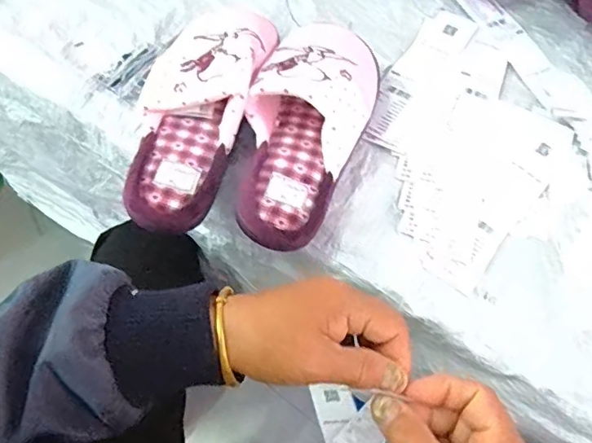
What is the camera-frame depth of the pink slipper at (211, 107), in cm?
44.4
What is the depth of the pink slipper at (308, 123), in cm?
43.8
